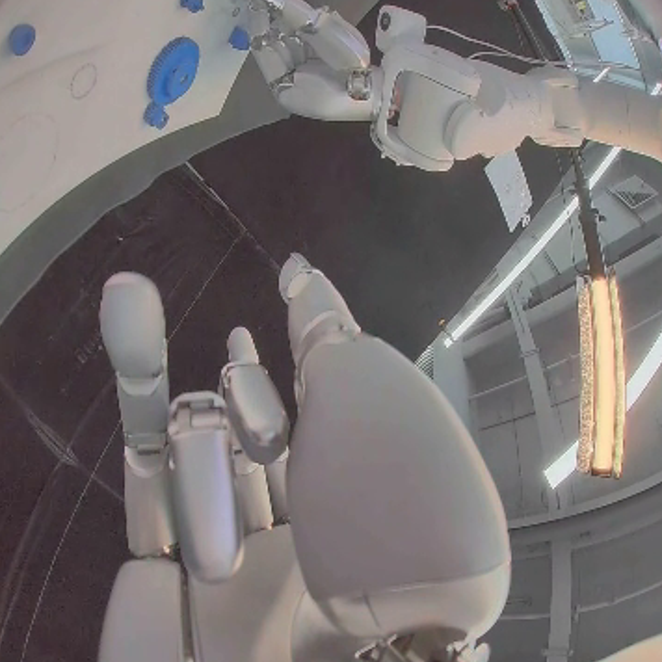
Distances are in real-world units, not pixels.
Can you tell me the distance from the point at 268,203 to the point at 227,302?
0.37 meters

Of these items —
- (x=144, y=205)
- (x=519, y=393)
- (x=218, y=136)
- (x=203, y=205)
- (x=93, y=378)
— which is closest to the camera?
(x=218, y=136)

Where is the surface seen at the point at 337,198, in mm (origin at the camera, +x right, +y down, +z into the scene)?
(29, -428, 965)

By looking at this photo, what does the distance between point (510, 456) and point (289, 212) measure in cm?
282.9

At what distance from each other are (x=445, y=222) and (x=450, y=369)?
168.9 cm

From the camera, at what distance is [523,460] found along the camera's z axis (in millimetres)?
2059

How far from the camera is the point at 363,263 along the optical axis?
3.522ft

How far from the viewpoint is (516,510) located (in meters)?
1.84

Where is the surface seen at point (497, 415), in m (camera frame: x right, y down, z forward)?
(1.938, 0.723, 2.470)

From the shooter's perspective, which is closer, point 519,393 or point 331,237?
point 331,237

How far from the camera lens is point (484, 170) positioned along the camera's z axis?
3.114ft

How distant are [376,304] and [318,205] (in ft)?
1.42

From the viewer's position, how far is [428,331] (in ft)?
4.00

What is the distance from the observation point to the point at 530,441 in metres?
2.10

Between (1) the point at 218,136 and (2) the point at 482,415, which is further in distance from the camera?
(2) the point at 482,415

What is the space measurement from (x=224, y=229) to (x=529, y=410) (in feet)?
10.23

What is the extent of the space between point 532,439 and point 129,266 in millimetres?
3324

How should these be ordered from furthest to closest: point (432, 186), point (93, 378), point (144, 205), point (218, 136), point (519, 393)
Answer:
1. point (519, 393)
2. point (432, 186)
3. point (144, 205)
4. point (93, 378)
5. point (218, 136)

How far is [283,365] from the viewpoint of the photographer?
2.986 feet

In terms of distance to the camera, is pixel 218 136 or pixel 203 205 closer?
pixel 218 136

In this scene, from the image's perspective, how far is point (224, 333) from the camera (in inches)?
30.73

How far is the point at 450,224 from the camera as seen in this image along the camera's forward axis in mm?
1034

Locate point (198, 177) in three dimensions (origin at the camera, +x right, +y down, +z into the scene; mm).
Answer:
(-476, -466, 791)
